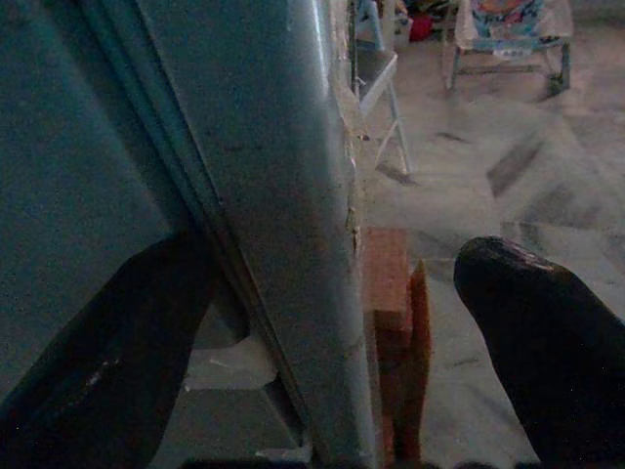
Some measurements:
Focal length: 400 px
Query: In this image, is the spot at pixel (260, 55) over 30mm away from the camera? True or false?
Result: true
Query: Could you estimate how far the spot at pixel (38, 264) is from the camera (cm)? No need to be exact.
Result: roughly 10cm
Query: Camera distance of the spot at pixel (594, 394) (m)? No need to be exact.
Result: roughly 0.06m
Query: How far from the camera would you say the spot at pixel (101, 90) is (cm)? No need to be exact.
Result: roughly 7cm
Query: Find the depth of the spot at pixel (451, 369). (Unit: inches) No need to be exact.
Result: roughly 32in
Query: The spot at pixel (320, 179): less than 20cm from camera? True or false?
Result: true
